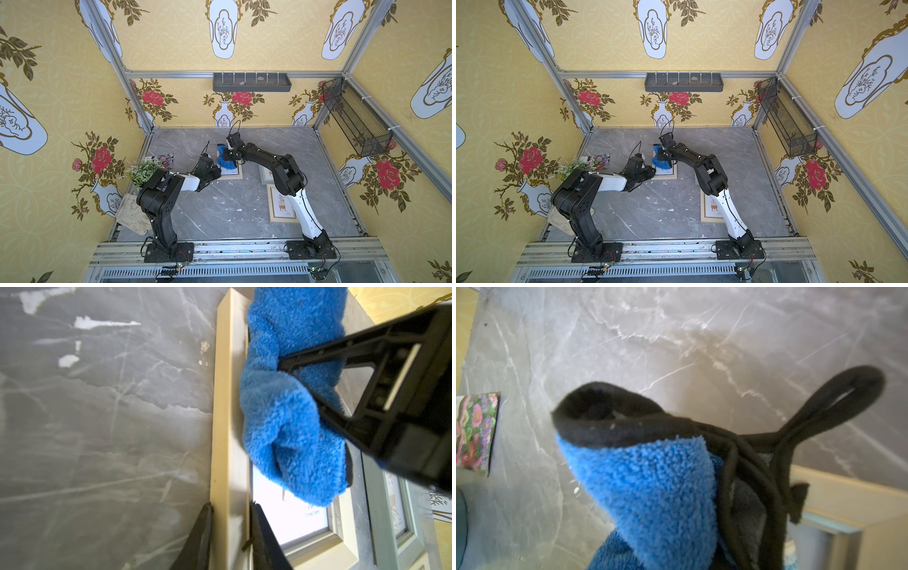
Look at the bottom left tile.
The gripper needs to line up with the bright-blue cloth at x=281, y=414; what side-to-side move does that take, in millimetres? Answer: 26 millimetres right
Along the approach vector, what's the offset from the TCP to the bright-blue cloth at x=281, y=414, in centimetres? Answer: 0.7 centimetres
